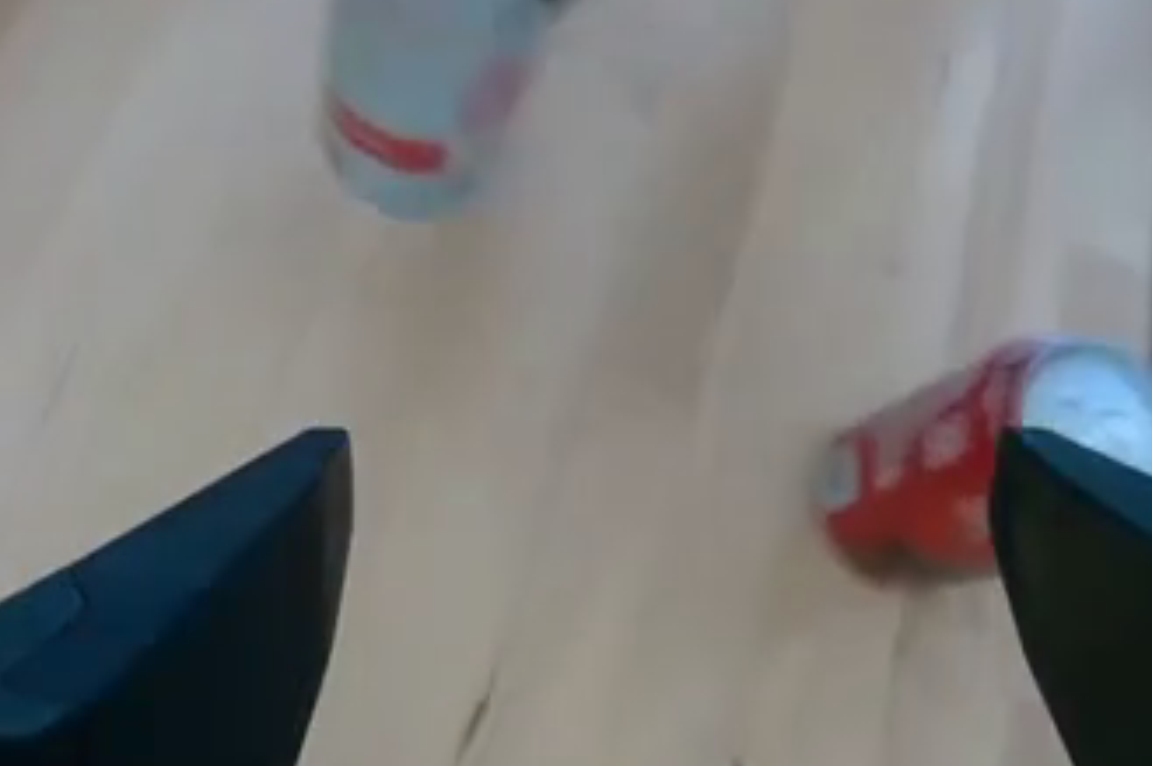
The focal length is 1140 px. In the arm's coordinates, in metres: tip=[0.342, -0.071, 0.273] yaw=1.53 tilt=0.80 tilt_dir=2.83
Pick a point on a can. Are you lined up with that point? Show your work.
Can: pixel (908, 473)
Going straight down, the gripper lands at: (355, 677)
Gap right in the picture: about 0.158 m
Gap up in the picture: about 0.057 m
Picture right, in the arm's axes = (cos(yaw), sin(yaw)) = (cos(1.53), sin(1.53)) = (0.041, 0.999)
Picture up, in the arm's axes = (-sin(yaw), cos(yaw)) = (-0.999, 0.041)
Move = gap right * picture right + gap up * picture up = 0.158 * (0.041, 0.999) + 0.057 * (-0.999, 0.041) = (-0.050, 0.160) m
Target = tip + move = (0.342, -0.071) + (-0.050, 0.160) = (0.292, 0.089) m
Distance to move = sqrt((-0.050)^2 + 0.160^2) = 0.168 m
Lined up (within 0.02 m)? 0.168 >= 0.02, so no
